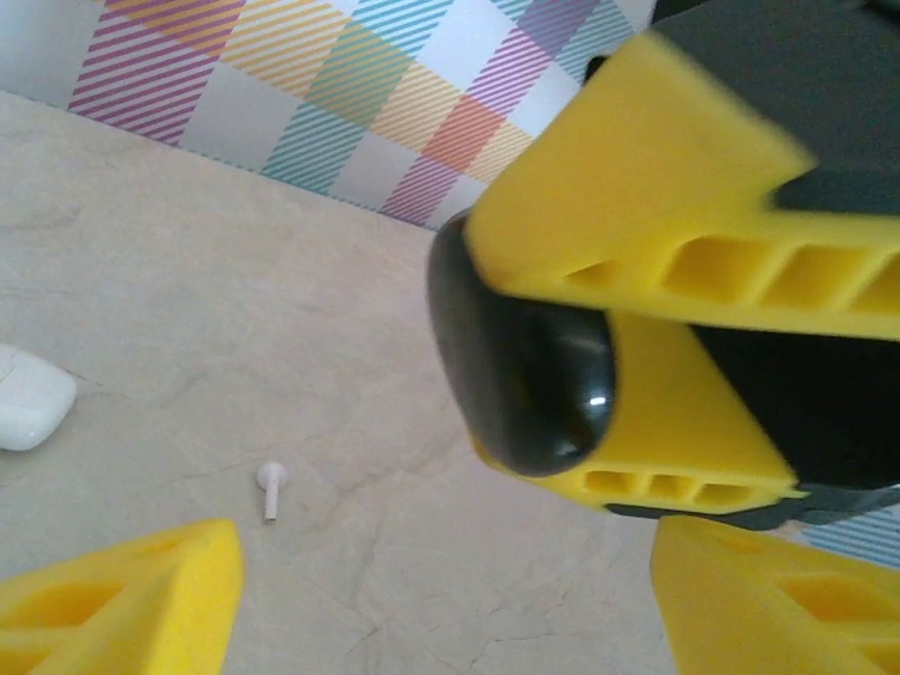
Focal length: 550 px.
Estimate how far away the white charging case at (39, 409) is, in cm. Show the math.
Real size ≈ 3.9 cm
Edge pixels: (39, 357), (39, 445)
Apparent size = 445 - 357 = 88 px
Depth = focal length · real size / apparent size = 550 · 3.9 / 88 = 24.4 cm
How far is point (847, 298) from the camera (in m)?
0.068
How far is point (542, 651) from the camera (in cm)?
35.3
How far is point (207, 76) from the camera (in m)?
0.469
